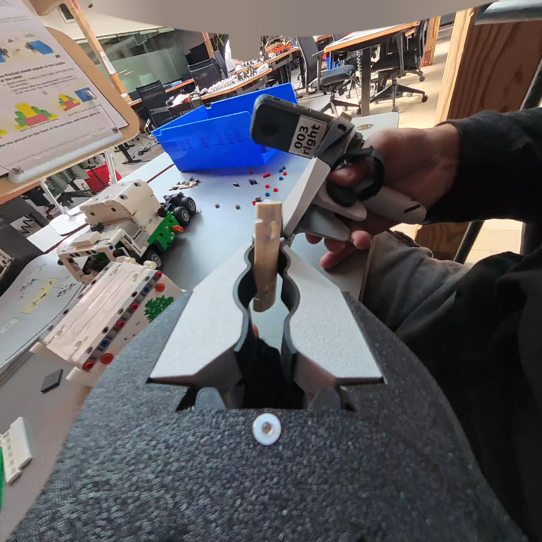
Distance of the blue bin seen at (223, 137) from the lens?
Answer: about 474 millimeters
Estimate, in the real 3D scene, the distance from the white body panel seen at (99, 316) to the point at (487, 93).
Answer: about 861 millimeters
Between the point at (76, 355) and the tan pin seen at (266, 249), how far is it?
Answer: about 162 millimeters
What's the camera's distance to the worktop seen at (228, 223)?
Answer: about 355 millimeters
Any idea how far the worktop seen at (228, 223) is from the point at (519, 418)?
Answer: about 358 millimeters
